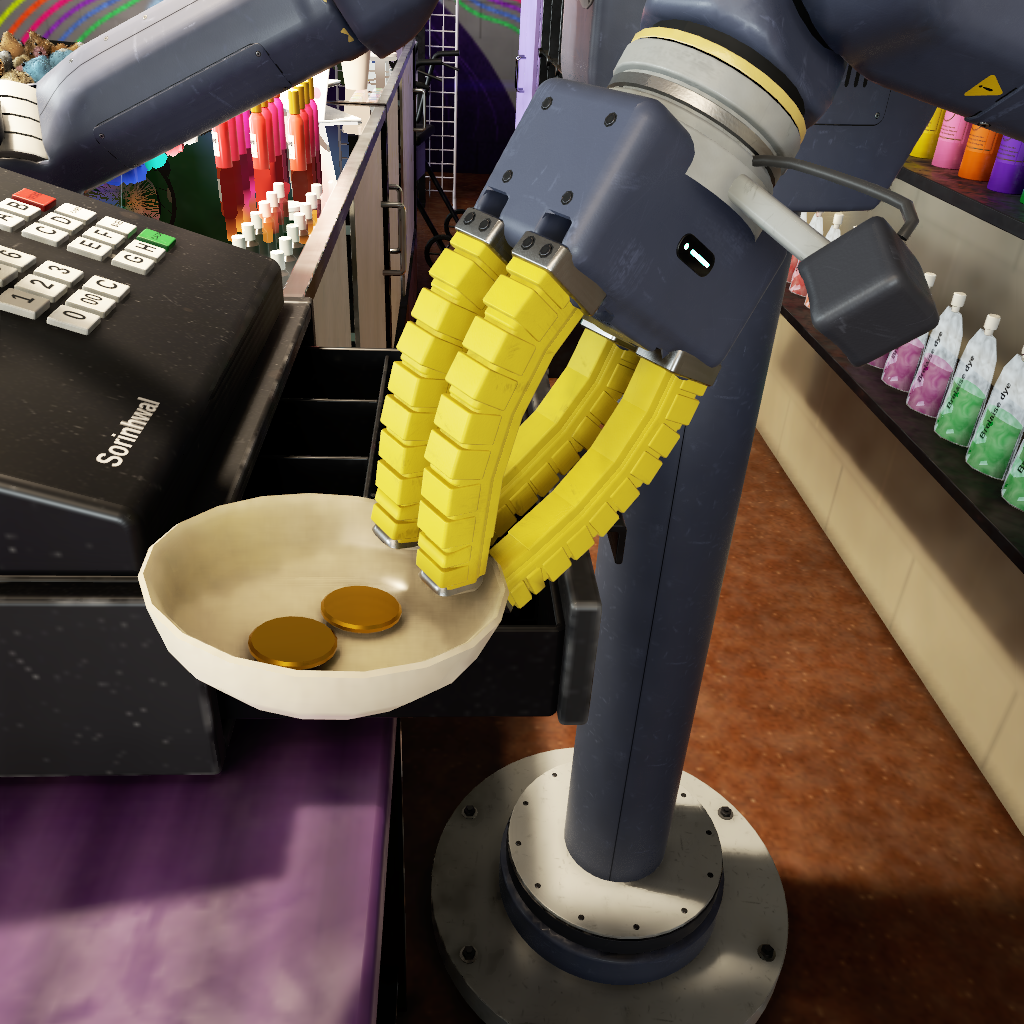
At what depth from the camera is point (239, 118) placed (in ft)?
4.178

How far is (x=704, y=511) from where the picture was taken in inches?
36.89

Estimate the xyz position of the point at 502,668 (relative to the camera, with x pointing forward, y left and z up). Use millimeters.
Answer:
(391, 4, -69)

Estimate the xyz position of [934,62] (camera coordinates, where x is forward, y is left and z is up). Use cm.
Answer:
(28.1, -13.3, 14.1)

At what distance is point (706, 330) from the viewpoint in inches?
11.58

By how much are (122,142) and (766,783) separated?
4.629ft

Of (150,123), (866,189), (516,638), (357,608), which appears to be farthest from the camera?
(150,123)

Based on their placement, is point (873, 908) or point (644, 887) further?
point (873, 908)

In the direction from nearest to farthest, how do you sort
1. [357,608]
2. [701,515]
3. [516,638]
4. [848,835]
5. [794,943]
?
1. [357,608]
2. [516,638]
3. [701,515]
4. [794,943]
5. [848,835]

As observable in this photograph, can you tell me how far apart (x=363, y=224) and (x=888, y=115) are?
2.982 feet

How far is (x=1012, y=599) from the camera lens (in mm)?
1567

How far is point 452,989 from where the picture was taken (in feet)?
4.117

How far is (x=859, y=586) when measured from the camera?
2140 mm

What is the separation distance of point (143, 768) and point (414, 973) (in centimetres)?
104.4

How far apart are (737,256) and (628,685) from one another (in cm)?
83.8

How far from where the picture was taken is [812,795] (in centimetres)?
158.5

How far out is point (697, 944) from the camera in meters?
1.245

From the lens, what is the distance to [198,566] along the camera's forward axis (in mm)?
295

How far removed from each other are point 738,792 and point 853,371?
2.601 ft

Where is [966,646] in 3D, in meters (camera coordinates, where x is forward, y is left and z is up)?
(1.703, -0.867, -0.256)

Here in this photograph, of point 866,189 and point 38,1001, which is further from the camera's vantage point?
point 38,1001

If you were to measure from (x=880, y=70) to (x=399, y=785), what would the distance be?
2.836 feet
